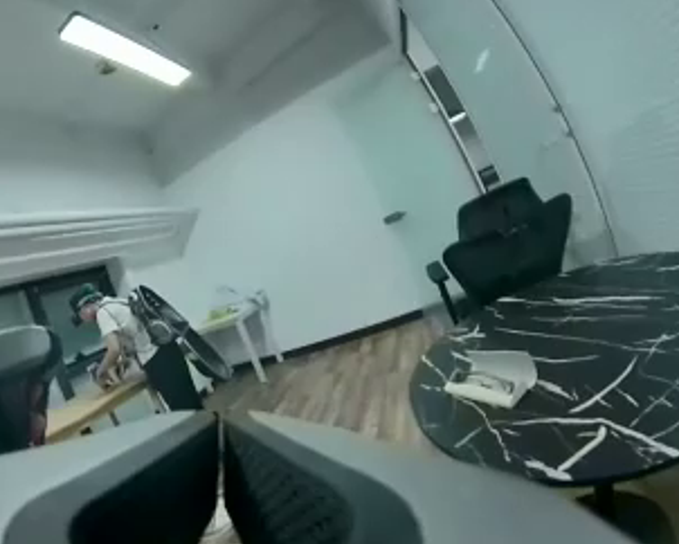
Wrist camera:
(1) Give me the direct distance from pixel (396, 365) to pixel (138, 201).
[A] 1.74 m [B] 3.08 m
Solution: [B]
(2) Give me the direct distance from pixel (284, 104) to pixel (385, 318).
[A] 2.40 m [B] 1.35 m
Solution: [A]
(3) Give me the direct distance from pixel (284, 288) to pixel (338, 416).
[A] 1.67 m [B] 1.12 m [C] 2.51 m
Solution: [A]
(4) From this vantage point, how far off is pixel (138, 201)?
[A] 3.24 m [B] 13.03 m [C] 6.50 m [D] 26.14 m
Solution: [A]
(5) Give me the range from the camera to pixel (194, 79).
[A] 1.65 m [B] 3.10 m [C] 0.88 m
Solution: [B]
